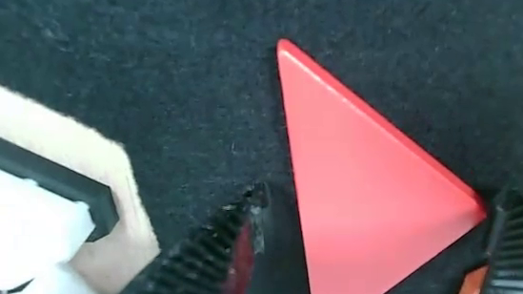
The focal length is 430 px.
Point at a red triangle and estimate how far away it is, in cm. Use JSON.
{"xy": [366, 200], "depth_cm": 11.7}
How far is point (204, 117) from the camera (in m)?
0.11
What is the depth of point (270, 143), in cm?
11.4
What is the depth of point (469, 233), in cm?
12.7
